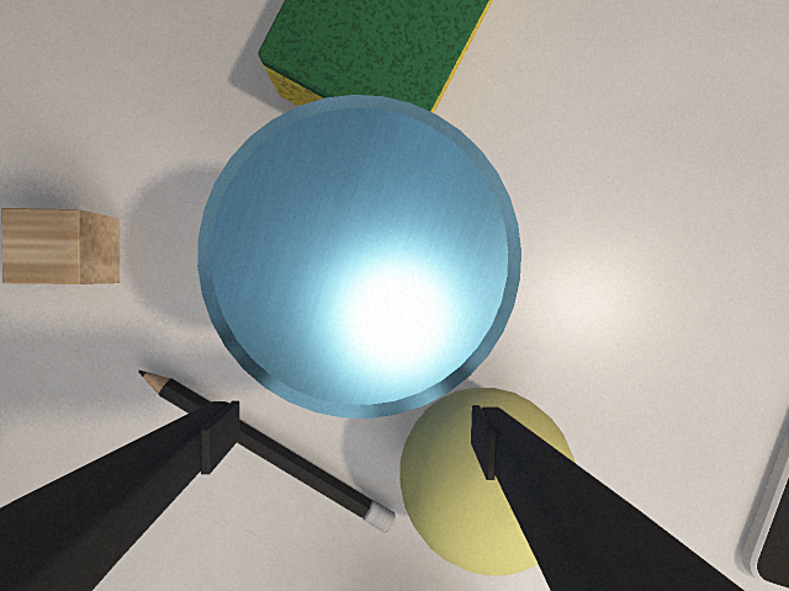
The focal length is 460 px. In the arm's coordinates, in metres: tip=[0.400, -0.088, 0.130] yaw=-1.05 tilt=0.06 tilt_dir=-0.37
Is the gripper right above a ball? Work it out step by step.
Ball: at (460, 488)
Going straight down, the gripper lands at: (361, 369)
Gap right in the picture ≈ 0.034 m
Gap up in the picture ≈ -0.027 m
Picture right, in the arm's axes = (cos(yaw), sin(yaw)) = (cos(-1.05), sin(-1.05)) = (0.498, -0.867)
Picture up, in the arm's axes = (-sin(yaw), cos(yaw)) = (0.867, 0.498)
Move = gap right × picture right + gap up × picture up = 0.034 × (0.498, -0.867) + (-0.027) × (0.867, 0.498) = (-0.006, -0.043) m
New position = tip + move = (0.400, -0.088) + (-0.006, -0.043) = (0.394, -0.131) m
Distance to move = √((-0.006)² + (-0.043)²) = 0.043 m
Lined up (within 0.02 m)? 0.043 ≥ 0.02, so no
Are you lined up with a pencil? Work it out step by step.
Pencil: at (281, 457)
Going straight down, the gripper lands at: (361, 369)
Gap right in the picture ≈ -0.034 m
Gap up in the picture ≈ -0.038 m
Picture right, in the arm's axes = (cos(yaw), sin(yaw)) = (cos(-1.05), sin(-1.05)) = (0.498, -0.867)
Picture up, in the arm's axes = (-sin(yaw), cos(yaw)) = (0.867, 0.498)
Move = gap right × picture right + gap up × picture up = -0.034 × (0.498, -0.867) + (-0.038) × (0.867, 0.498) = (-0.050, 0.011) m
New position = tip + move = (0.400, -0.088) + (-0.050, 0.011) = (0.350, -0.077) m
Distance to move = √((-0.050)² + 0.011²) = 0.051 m
Lined up (within 0.02 m)? 0.051 ≥ 0.02, so no
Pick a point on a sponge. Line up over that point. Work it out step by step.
Sponge: at (369, 48)
Going straight down, the gripper lands at: (361, 369)
Gap right in the picture ≈ 0.001 m
Gap up in the picture ≈ 0.128 m
Picture right, in the arm's axes = (cos(yaw), sin(yaw)) = (cos(-1.05), sin(-1.05)) = (0.498, -0.867)
Picture up, in the arm's axes = (-sin(yaw), cos(yaw)) = (0.867, 0.498)
Move = gap right × picture right + gap up × picture up = 0.001 × (0.498, -0.867) + 0.128 × (0.867, 0.498) = (0.111, 0.063) m
New position = tip + move = (0.400, -0.088) + (0.111, 0.063) = (0.511, -0.025) m
Distance to move = √(0.111² + 0.063²) = 0.128 m
Lined up before moving (within 0.02 m)? 0.128 ≥ 0.02, so no
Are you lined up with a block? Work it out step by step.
Block: at (59, 246)
Going straight down, the gripper lands at: (361, 369)
Gap right in the picture ≈ -0.116 m
Gap up in the picture ≈ 0.053 m
Picture right, in the arm's axes = (cos(yaw), sin(yaw)) = (cos(-1.05), sin(-1.05)) = (0.498, -0.867)
Picture up, in the arm's axes = (-sin(yaw), cos(yaw)) = (0.867, 0.498)
Move = gap right × picture right + gap up × picture up = -0.116 × (0.498, -0.867) + 0.053 × (0.867, 0.498) = (-0.012, 0.127) m
New position = tip + move = (0.400, -0.088) + (-0.012, 0.127) = (0.388, 0.039) m
Distance to move = √((-0.012)² + 0.127²) = 0.128 m
Lined up (within 0.02 m)? 0.128 ≥ 0.02, so no
